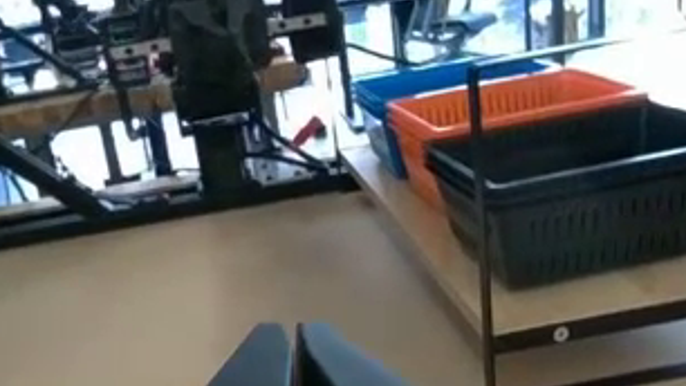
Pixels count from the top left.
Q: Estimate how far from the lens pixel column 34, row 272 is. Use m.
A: 0.653
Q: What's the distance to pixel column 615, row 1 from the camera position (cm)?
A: 337.1
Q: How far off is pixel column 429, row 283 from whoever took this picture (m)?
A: 0.524
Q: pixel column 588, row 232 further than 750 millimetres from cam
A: No.
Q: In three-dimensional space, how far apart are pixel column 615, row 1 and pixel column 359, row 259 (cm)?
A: 313.1
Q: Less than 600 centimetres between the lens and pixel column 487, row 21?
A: Yes.
